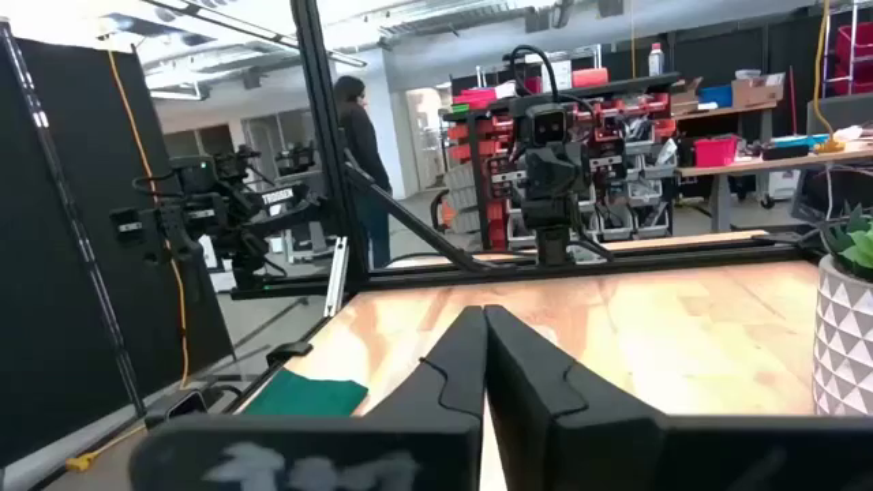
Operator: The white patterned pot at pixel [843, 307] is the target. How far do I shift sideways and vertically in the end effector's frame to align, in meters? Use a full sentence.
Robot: Move the gripper 0.265 meters to the right and 0.088 meters down.
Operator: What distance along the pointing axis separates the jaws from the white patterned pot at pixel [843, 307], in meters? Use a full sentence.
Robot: The white patterned pot at pixel [843, 307] lies ahead of the gripper tips, along the gripper axis, by 0.170 meters.
